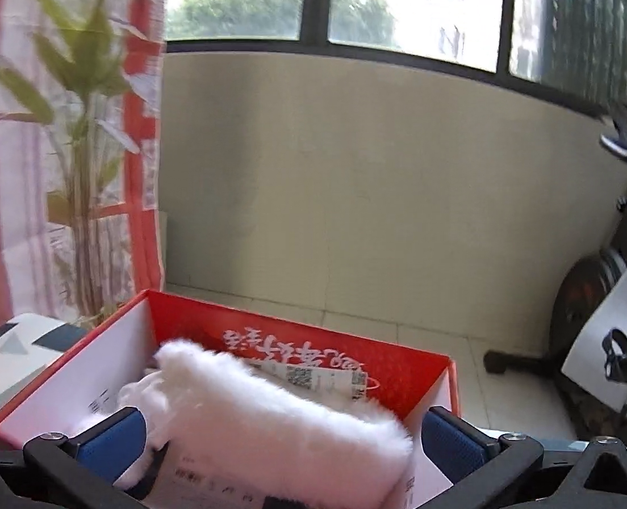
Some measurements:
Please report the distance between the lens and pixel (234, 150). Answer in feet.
5.2
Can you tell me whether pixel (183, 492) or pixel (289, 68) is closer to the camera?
pixel (183, 492)
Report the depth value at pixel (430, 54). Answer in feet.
4.9
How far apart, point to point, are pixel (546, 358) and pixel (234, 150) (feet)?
4.7
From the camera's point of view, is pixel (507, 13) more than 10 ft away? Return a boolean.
false
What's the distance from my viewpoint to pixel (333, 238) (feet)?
5.4
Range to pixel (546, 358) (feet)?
4.6
